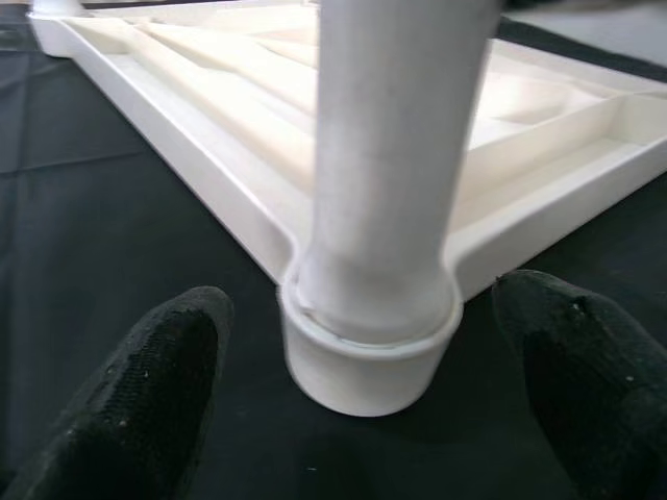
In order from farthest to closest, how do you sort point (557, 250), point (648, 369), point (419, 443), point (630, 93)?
point (630, 93)
point (557, 250)
point (419, 443)
point (648, 369)

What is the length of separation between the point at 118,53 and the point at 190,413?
405 mm

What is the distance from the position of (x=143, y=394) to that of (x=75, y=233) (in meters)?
0.172

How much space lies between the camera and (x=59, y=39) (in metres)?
0.369

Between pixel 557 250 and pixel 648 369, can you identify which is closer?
pixel 648 369

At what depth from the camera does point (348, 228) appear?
92mm

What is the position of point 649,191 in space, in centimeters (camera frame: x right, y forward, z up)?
(19.1, 25.6, 3.6)

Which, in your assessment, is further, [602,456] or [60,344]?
[60,344]

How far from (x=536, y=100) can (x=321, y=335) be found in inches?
10.61

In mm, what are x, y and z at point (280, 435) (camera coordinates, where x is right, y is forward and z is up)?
(-17, 132, -58)

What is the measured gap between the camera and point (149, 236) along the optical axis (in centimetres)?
20.3

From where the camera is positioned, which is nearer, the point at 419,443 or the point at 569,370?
the point at 569,370

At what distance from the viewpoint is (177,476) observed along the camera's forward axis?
0.068 metres

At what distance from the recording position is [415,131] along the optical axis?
0.076 metres

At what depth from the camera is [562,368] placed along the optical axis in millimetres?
74

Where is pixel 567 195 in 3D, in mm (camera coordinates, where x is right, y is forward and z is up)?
(99, 181, 23)

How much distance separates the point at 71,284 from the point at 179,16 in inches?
13.31

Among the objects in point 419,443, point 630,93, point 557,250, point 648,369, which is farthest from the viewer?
point 630,93

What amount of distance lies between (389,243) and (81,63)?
0.379m

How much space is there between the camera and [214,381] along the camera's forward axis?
0.279ft

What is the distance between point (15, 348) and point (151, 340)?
117mm

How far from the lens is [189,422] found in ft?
0.238

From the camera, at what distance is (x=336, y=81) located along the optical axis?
75 mm
